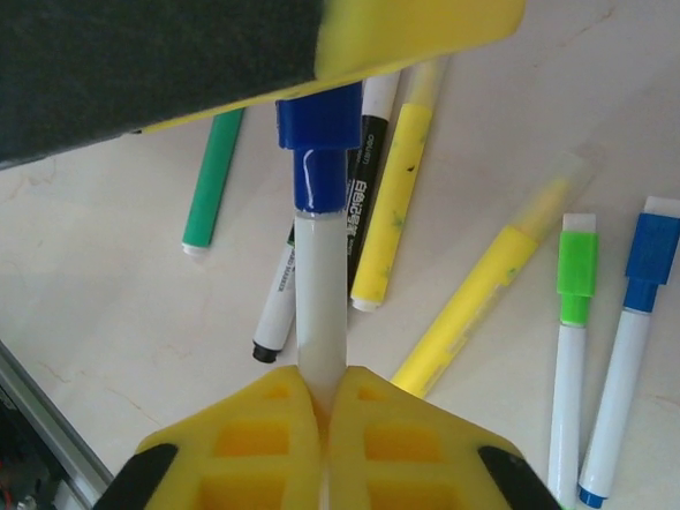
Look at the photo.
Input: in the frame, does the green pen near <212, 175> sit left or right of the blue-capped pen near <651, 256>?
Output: left
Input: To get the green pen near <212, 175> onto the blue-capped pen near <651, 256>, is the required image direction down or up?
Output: down
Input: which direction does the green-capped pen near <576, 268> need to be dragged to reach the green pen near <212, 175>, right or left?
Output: left
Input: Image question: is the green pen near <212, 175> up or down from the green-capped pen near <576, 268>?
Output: up
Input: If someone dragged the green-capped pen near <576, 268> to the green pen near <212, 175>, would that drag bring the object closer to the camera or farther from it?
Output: farther
